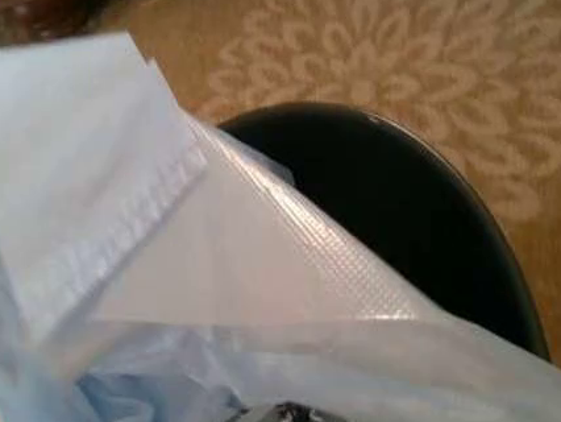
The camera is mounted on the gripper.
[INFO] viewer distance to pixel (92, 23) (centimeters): 76.9
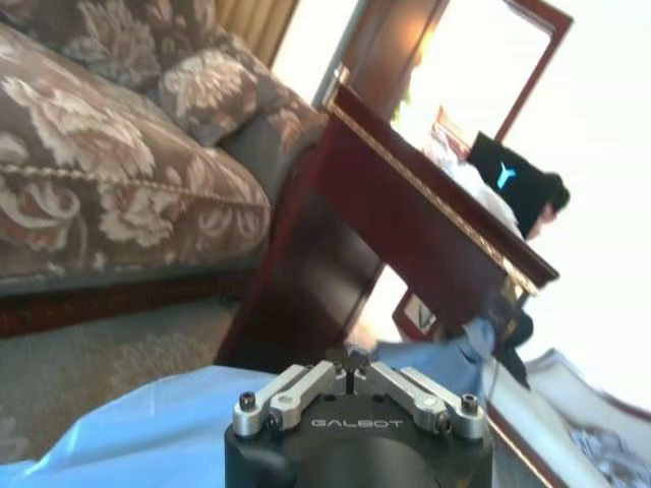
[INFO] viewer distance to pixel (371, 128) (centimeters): 66.4
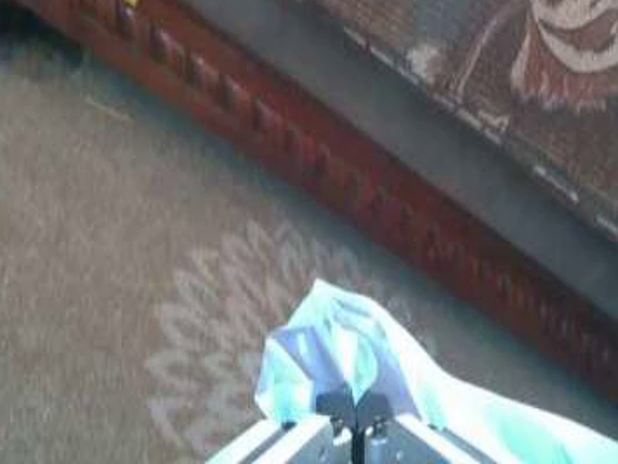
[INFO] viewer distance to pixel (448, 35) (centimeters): 49.8
